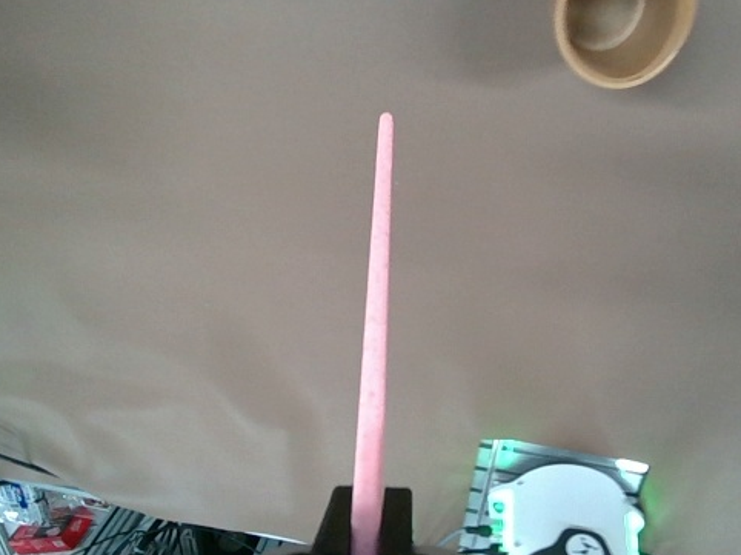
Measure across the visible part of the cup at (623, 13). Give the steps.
Physical size ~ 8.0 cm
Edge pixels: (554, 13), (695, 13)
Size in the image = 695 - 554 = 141 px
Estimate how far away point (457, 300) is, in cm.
61.1
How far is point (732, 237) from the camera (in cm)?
53.1
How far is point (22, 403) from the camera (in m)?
0.80
